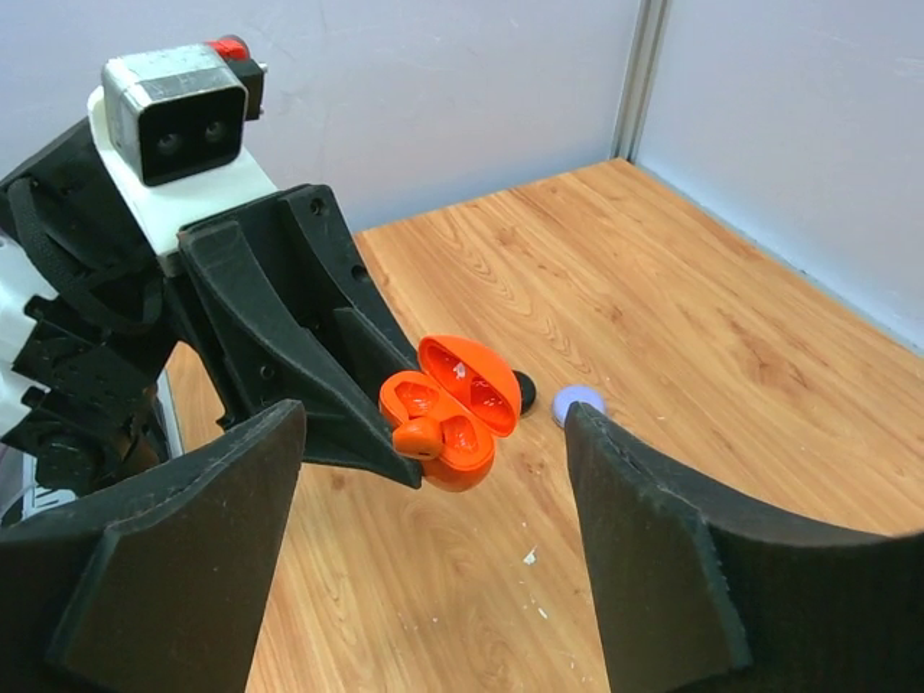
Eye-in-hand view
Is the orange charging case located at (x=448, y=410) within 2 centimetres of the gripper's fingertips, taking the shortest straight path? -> No.
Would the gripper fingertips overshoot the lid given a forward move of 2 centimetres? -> No.
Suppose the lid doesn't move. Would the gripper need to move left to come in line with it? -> No.
